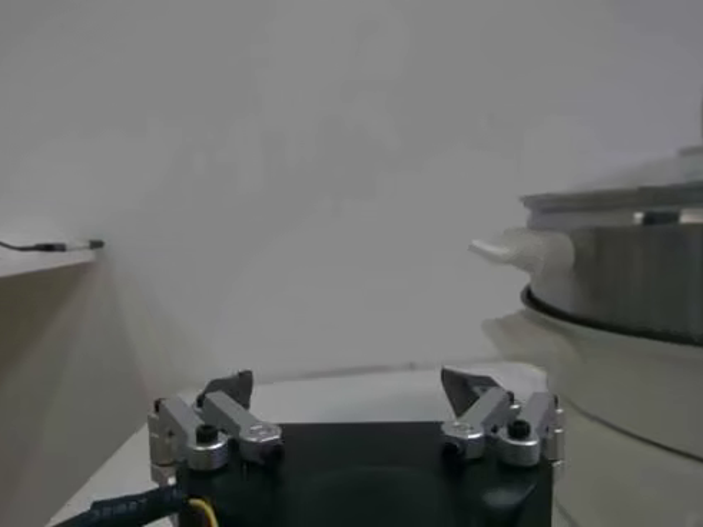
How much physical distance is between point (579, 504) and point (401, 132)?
0.462 meters

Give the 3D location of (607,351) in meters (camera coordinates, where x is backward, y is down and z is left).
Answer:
(-0.253, 0.046, -0.134)

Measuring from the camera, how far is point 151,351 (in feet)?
2.148

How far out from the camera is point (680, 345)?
0.721ft

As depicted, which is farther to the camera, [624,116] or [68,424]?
[68,424]

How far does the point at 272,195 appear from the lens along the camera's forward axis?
63.3 centimetres

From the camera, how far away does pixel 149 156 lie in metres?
0.629

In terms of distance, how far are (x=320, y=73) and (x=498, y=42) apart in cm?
23.0

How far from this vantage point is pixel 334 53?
2.007 feet

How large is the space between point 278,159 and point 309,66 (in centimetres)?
12.7

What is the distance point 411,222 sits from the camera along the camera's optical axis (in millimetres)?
635

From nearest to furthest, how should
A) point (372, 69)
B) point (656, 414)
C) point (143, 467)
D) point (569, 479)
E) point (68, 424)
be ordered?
1. point (656, 414)
2. point (569, 479)
3. point (143, 467)
4. point (372, 69)
5. point (68, 424)

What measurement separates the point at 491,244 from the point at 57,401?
667 mm

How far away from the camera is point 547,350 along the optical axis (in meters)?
0.285

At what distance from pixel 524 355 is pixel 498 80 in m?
0.437

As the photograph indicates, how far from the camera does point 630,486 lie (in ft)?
0.847

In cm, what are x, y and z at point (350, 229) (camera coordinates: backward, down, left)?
(-63.7, -4.5, 0.3)

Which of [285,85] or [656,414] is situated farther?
[285,85]

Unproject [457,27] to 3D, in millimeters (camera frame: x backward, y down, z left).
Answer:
(-605, -298, -133)

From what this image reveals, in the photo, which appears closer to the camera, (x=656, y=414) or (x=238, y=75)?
(x=656, y=414)

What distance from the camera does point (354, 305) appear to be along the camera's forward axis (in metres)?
0.647

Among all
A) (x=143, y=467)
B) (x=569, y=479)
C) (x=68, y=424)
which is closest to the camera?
(x=569, y=479)

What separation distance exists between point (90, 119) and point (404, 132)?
428 millimetres
